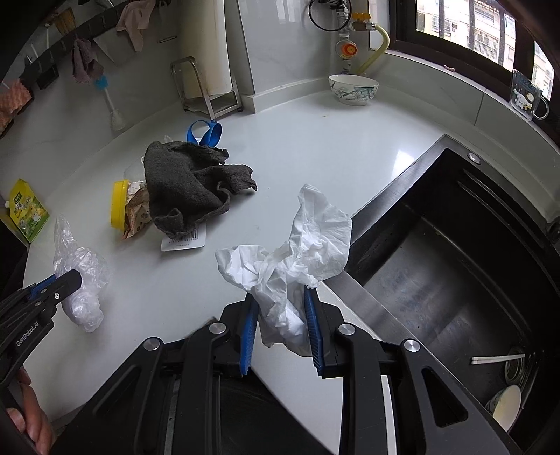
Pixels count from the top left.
measured depth of the tissue at (x=301, y=245): 11 cm
deeper of the crumpled dark grey cloth at (x=186, y=182) and the dark steel sink at (x=455, y=263): the dark steel sink
depth offset the surface at (x=347, y=67) relative to the surface at (x=343, y=250): 29 cm
the surface at (x=285, y=219) camera range: 23 cm
depth at the surface at (x=312, y=177): 27 cm
camera range to the surface at (x=146, y=112): 44 cm
